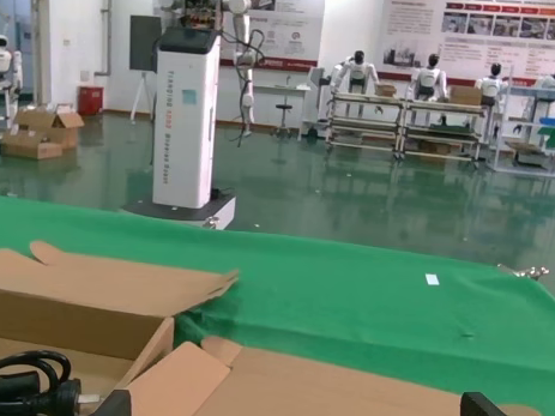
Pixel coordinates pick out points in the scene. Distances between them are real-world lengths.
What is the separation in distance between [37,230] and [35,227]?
0.020 metres

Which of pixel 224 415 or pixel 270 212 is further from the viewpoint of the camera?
pixel 270 212

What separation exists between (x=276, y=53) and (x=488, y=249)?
13.870 feet

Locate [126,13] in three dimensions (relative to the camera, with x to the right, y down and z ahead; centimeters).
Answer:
(-214.0, -275.3, 654.3)

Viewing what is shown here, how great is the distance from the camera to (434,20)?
606.3 cm

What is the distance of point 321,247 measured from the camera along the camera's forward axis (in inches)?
30.95

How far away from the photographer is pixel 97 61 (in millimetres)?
6737

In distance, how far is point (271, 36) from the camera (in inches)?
248.88

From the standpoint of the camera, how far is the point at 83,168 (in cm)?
434.8

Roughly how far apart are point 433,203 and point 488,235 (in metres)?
0.770

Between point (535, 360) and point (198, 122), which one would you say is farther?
point (198, 122)

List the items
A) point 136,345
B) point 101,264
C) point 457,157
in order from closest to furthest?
1. point 136,345
2. point 101,264
3. point 457,157

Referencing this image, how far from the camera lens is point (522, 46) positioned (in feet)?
19.755

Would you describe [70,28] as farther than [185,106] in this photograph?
Yes

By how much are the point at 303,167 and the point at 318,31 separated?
2.245 metres

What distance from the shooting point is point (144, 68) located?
20.799 ft

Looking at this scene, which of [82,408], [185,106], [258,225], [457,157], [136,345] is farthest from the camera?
[457,157]

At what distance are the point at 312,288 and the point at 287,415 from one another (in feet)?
0.877

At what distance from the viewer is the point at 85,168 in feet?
14.280

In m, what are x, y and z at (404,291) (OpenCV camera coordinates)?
(0.177, 0.117, 0.662)

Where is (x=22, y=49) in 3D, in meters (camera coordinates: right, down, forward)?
(-3.252, -2.018, 5.817)

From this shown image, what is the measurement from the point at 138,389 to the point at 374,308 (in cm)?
35.0

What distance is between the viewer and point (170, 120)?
98.18 inches
